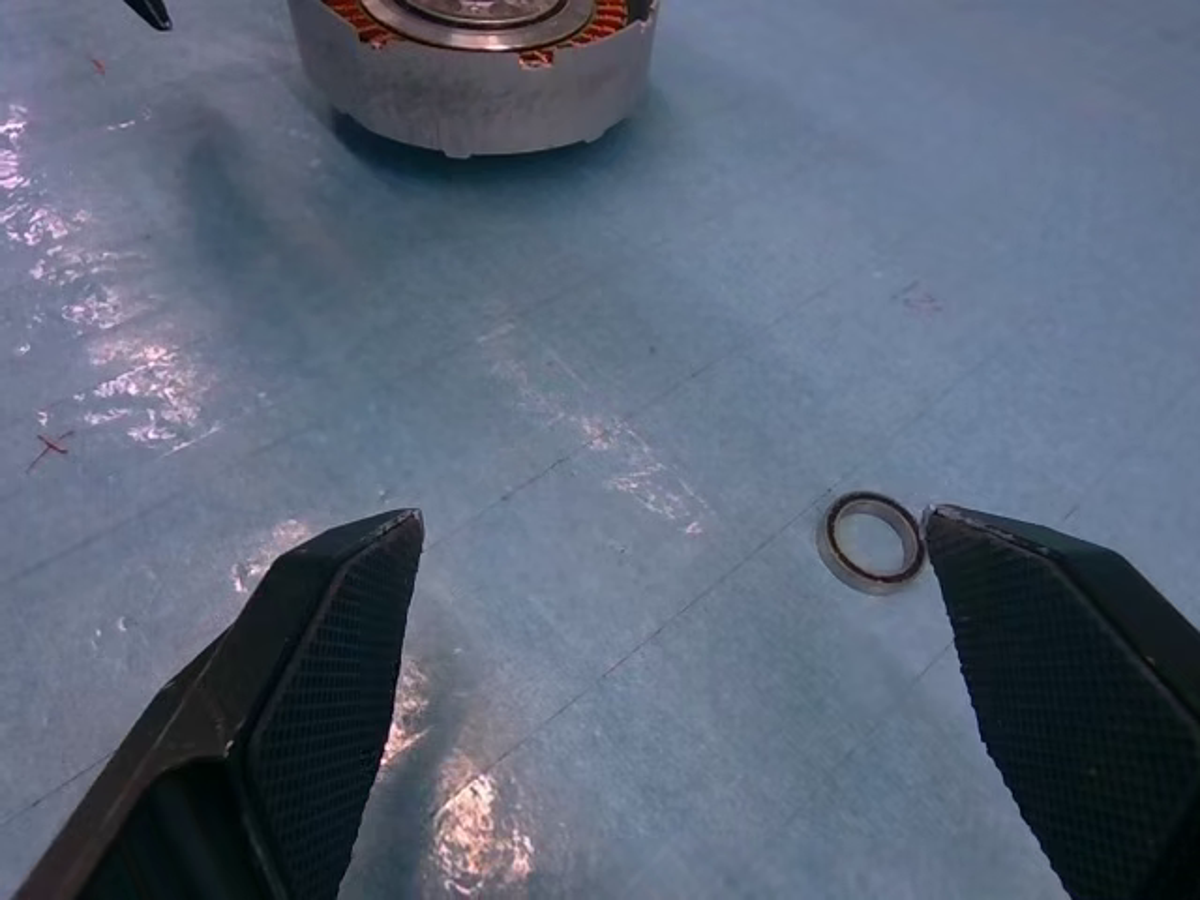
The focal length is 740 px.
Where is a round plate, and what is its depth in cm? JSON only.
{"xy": [882, 507], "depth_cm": 15.2}
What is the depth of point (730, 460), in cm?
15.7
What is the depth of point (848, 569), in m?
0.14
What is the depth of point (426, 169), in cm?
20.2
